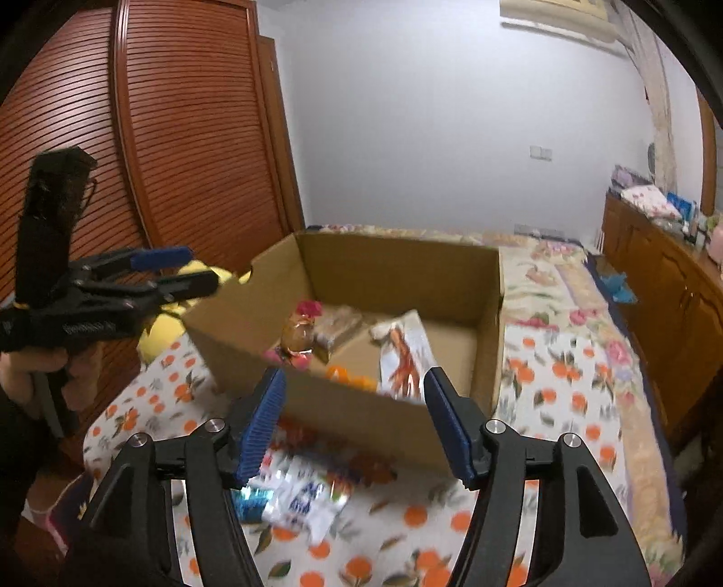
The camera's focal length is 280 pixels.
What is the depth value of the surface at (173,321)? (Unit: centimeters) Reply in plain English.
The surface at (173,321) has a depth from the camera of 58.1 cm.
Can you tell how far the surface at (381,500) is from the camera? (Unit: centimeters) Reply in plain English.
From the look of it, the surface at (381,500) is 20.0 cm from the camera.
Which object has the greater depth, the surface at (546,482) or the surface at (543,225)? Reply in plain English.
Given the surface at (546,482) and the surface at (543,225), the farther one from the lens is the surface at (543,225).
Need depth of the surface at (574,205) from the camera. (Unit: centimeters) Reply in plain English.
The depth of the surface at (574,205) is 149.8 cm.
